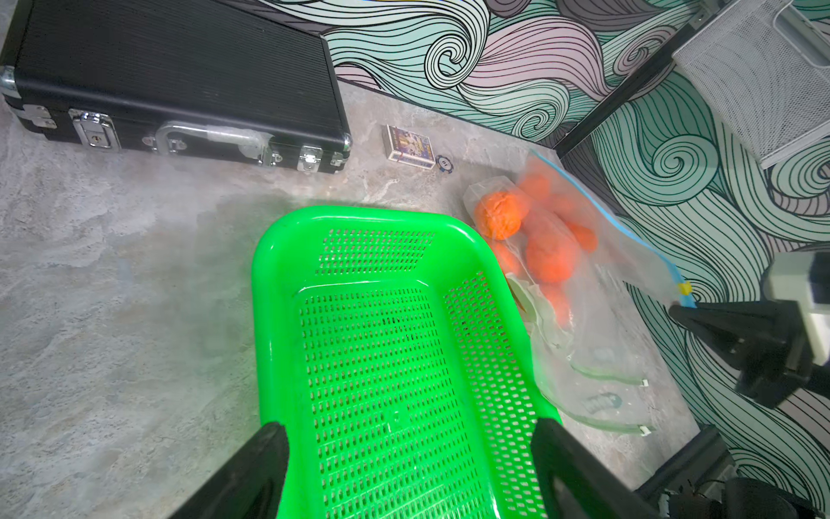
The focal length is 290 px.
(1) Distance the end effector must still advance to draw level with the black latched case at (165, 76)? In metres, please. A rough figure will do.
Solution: 0.28 meters in the pointing direction.
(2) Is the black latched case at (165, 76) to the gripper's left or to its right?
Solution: Left, that's it.
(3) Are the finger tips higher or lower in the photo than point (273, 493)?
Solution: In the photo, the finger tips appear higher than point (273, 493).
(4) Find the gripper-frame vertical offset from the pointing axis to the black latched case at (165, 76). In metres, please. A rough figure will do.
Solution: Shift 0.11 meters up to line up.
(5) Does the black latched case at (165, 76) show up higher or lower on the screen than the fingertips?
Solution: In the image, the black latched case at (165, 76) appears higher than the fingertips.
